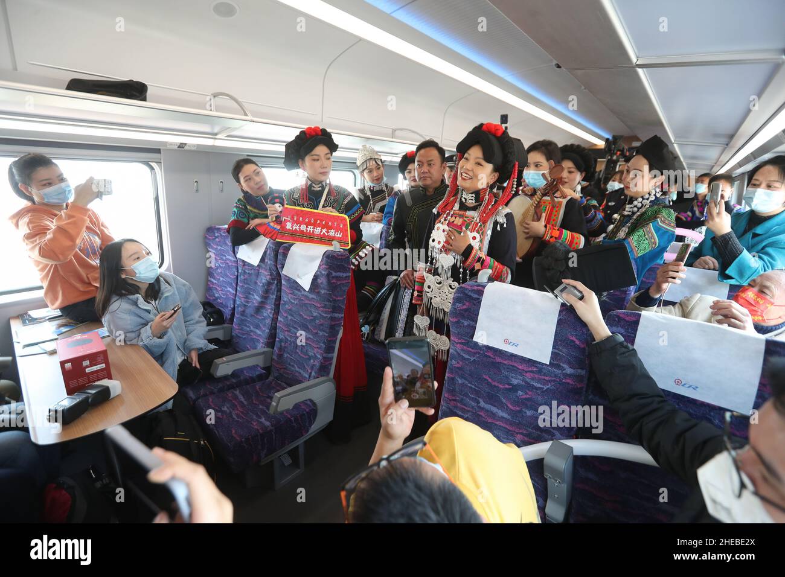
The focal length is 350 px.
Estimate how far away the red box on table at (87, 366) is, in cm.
170.4
